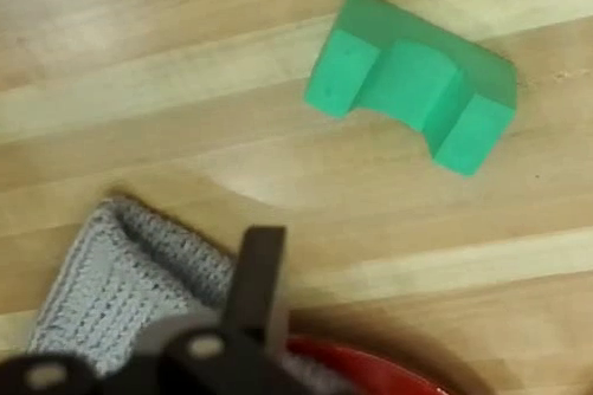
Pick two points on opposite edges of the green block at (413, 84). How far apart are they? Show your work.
True span ≈ 7.6 cm
Edges: (325, 42), (505, 128)
Span in the image = √((505 - 325)² + (128 - 42)²) = 199 px
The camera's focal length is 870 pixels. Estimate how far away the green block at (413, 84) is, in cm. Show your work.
Depth = focal length · true span / span in the image = 870 · 7.6 / 199 = 33.2 cm
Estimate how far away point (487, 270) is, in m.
0.418
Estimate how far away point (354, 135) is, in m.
0.386
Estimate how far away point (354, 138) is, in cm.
38.7
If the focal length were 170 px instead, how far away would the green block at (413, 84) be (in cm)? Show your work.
Depth = focal length · true span / span in the image = 170 · 7.6 / 199 = 6.5 cm
